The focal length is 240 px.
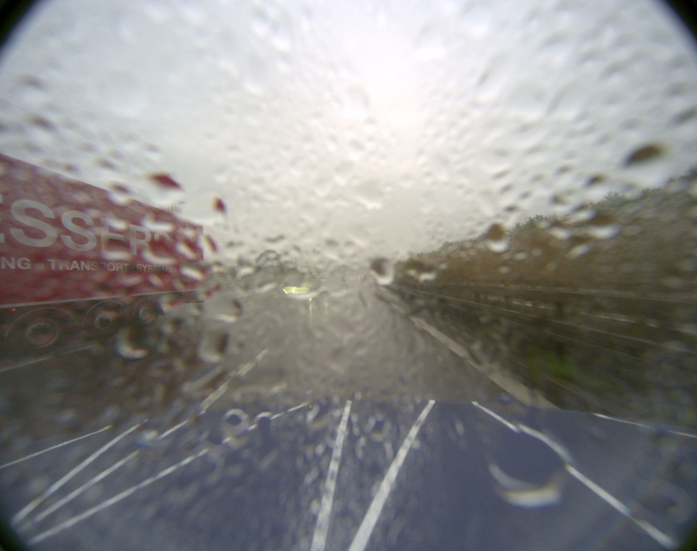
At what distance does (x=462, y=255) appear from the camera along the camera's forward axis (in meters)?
8.64

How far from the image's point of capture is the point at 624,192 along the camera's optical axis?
103ft

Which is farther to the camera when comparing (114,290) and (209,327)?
(209,327)

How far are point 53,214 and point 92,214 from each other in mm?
855

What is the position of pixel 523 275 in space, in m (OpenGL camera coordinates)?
(4.31, 0.06, -6.07)

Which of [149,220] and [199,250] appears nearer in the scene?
[149,220]

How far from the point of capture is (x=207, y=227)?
35.8 ft

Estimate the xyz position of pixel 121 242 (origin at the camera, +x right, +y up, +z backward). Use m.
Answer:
(-6.50, 1.03, -6.96)

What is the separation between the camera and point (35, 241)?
5.07m

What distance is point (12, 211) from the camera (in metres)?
4.75

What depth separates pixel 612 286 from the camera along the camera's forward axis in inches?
151

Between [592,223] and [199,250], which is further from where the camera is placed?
[199,250]

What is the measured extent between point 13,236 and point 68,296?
1.52 m

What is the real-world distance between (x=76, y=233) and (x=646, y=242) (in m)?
10.9

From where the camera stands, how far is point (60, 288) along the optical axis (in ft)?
18.0

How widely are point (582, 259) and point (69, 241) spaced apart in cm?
1062

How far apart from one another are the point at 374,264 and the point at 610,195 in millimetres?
42493

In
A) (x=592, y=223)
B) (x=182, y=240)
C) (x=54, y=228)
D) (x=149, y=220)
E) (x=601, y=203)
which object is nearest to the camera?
(x=592, y=223)

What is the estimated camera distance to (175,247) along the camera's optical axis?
909 cm

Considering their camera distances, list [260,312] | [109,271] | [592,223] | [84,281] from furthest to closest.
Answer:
1. [260,312]
2. [109,271]
3. [84,281]
4. [592,223]

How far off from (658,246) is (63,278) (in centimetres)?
1098

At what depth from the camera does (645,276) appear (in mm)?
3587

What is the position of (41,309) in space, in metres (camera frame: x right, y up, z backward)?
(-6.45, -0.66, -5.12)
